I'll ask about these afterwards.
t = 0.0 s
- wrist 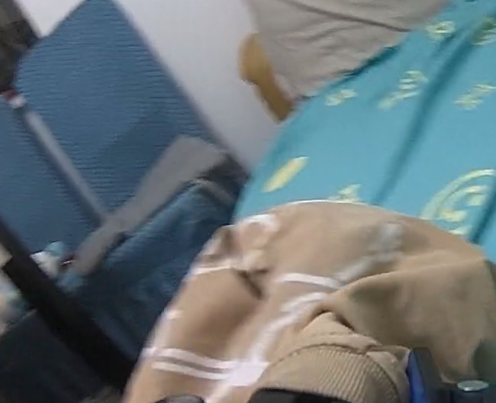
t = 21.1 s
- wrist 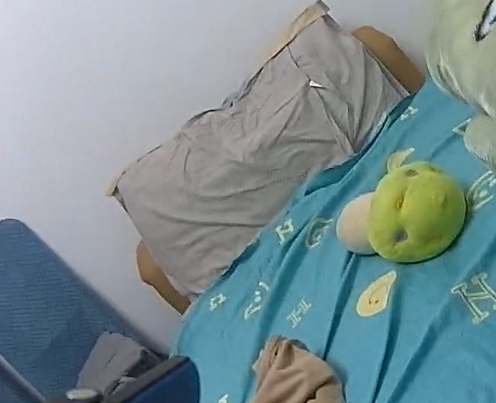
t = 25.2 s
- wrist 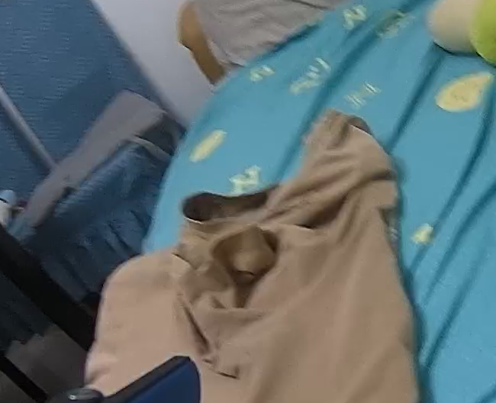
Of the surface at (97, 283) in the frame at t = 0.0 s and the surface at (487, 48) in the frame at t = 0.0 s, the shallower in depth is the surface at (487, 48) in the frame at t = 0.0 s.
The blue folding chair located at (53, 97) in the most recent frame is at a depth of 1507 millimetres.
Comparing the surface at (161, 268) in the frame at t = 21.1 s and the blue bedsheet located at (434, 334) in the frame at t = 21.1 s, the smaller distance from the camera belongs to the blue bedsheet located at (434, 334) in the frame at t = 21.1 s.
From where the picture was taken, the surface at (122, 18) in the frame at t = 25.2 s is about 1434 millimetres away.
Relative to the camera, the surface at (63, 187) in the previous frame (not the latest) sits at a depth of 1520 millimetres.
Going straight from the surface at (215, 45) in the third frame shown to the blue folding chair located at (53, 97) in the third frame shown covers 543 millimetres.
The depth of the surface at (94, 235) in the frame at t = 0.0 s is 1289 millimetres.
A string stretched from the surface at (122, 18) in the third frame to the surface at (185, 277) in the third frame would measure 1067 millimetres.
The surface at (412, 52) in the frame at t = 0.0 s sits 869 millimetres from the camera.
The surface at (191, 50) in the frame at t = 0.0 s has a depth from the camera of 1366 millimetres.
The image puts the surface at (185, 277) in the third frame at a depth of 567 millimetres.
